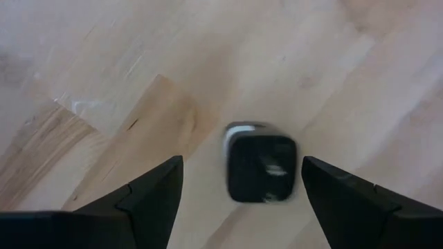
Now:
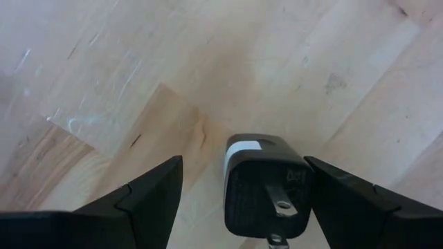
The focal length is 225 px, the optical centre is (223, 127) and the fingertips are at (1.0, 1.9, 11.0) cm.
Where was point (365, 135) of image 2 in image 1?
[336, 125]
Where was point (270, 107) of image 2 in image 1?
[253, 98]
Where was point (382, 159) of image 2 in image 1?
[350, 145]
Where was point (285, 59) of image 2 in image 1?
[266, 59]
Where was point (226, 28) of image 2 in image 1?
[218, 30]
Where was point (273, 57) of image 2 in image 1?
[255, 57]
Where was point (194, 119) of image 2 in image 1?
[188, 105]
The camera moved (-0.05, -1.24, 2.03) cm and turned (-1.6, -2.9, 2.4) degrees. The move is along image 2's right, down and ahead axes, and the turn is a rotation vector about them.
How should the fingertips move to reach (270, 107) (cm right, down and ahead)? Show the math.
Match in image 1: (253, 98)
Lens distortion: small
With the camera's turn undone = (253, 98) rotated by (1.6, 2.9, -2.4) degrees = (263, 90)
Shift in y = 90 − 107 = -17 px
Pixels from centre = 90 − 127 = -37 px
Depth = (focal length × move down − pixels from centre × move ahead) ÷ shift = (225 × (-1.24) − (-37) × 2.03) ÷ (-17) = (-279 − (-75.11)) ÷ (-17) = -203.89 ÷ (-17) = 12.0 cm
Right of the camera = (x − centre x) × depth ÷ focal length = (270 − 223) × 12.0 ÷ 225 = 2.5 cm
Down from the camera = (y − centre y) × depth ÷ focal length = (107 − 127) × 12.0 ÷ 225 = -1.1 cm
Offset = (right, down, depth) − fingertips = (2.5, -1.1, 12.0) − (1.0, 1.9, 11.0) = (1.5, -3.0, 1.0) cm
Is that point where the fingertips would close? no
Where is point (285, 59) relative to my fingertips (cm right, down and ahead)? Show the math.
Match in image 1: (266, 59)
Lens distortion: small
With the camera's turn undone = (266, 59) rotated by (1.6, 2.9, -2.4) degrees = (275, 49)
Shift in x = 275 − 285 = -10 px
Pixels from centre = 275 − 223 = 52 px
Depth = (focal length × move right − pixels from centre × move ahead) ÷ shift = (225 × (-0.05) − 52 × 2.03) ÷ (-10) = (-11.25 − 105.56) ÷ (-10) = -116.81 ÷ (-10) = 11.7 cm
Right of the camera = (x − centre x) × depth ÷ focal length = (285 − 223) × 11.7 ÷ 225 = 3.2 cm
Down from the camera = (y − centre y) × depth ÷ focal length = (59 − 127) × 11.7 ÷ 225 = -3.5 cm
Offset = (right, down, depth) − fingertips = (3.2, -3.5, 11.7) − (1.0, 1.9, 11.0) = (2.2, -5.4, 0.7) cm
Is that point where the fingertips would close? no
